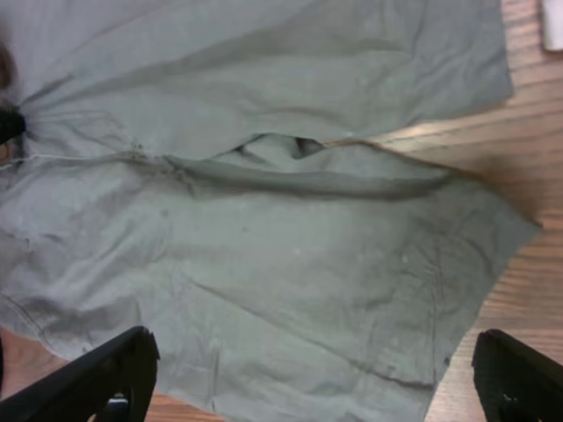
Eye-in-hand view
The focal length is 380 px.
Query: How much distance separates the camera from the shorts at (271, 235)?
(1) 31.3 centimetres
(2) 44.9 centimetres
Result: (1) 31.3 centimetres
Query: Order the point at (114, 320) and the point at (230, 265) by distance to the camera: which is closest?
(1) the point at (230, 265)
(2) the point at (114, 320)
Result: (1) the point at (230, 265)
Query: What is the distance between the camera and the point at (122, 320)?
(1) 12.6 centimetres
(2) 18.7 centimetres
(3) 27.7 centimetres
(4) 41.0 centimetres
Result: (4) 41.0 centimetres
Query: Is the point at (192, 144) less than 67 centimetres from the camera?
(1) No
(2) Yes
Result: (2) Yes
